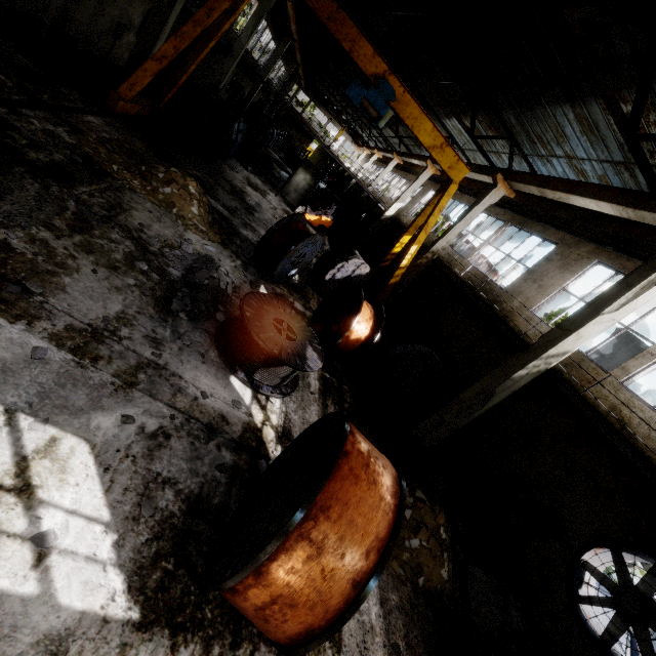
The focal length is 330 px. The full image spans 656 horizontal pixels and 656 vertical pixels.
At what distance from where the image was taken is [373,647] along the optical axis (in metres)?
4.26

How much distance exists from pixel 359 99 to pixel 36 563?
43.8 feet

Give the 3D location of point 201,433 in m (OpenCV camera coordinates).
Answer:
(-1.79, 1.49, 4.64)

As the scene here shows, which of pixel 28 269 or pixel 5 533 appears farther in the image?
pixel 28 269

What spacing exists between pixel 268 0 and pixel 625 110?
57.2 feet

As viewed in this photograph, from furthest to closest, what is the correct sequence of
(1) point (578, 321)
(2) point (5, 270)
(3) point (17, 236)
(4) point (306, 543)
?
(1) point (578, 321) > (3) point (17, 236) > (2) point (5, 270) > (4) point (306, 543)

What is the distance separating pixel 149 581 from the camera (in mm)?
3105

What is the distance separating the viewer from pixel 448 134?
1992 cm

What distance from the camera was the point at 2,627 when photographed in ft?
7.71

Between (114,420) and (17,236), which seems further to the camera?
(17,236)

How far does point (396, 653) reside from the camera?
14.5 ft

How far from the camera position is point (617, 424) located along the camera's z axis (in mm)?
8141

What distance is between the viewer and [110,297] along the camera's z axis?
5.16m

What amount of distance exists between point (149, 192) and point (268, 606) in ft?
30.0

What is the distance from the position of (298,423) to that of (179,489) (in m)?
2.71

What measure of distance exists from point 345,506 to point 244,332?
397 centimetres

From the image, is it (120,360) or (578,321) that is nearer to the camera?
(120,360)

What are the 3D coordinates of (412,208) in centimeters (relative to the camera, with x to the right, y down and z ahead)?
(711, -1004, 2758)

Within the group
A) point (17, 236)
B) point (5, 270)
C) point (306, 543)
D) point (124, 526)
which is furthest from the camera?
point (17, 236)

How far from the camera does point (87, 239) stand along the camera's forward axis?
5699 millimetres

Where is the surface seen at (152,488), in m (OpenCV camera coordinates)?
(-1.98, 1.80, 3.69)

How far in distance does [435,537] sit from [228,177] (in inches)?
604

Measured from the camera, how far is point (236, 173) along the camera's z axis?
16.5 m
